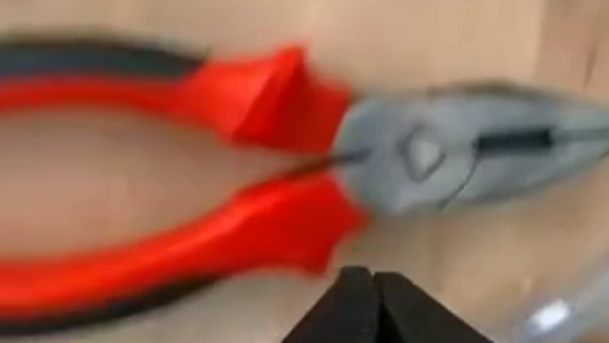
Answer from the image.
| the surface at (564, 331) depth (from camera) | 14.8 centimeters |
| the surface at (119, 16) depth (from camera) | 13.8 centimeters |
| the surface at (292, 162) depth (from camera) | 14.2 centimeters |
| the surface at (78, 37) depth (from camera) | 12.6 centimeters |
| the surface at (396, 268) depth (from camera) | 14.7 centimeters |
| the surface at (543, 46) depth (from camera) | 14.4 centimeters |
